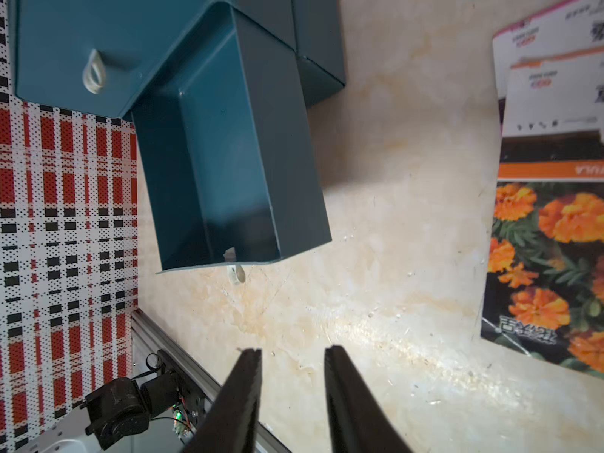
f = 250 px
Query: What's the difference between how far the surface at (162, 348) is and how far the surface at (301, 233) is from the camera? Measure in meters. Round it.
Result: 0.41 metres
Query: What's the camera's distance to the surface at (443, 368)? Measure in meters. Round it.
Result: 0.22 metres
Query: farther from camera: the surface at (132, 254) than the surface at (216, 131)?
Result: yes
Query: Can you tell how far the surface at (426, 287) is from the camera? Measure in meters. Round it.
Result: 0.22 metres
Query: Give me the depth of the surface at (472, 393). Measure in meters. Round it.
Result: 0.21 metres
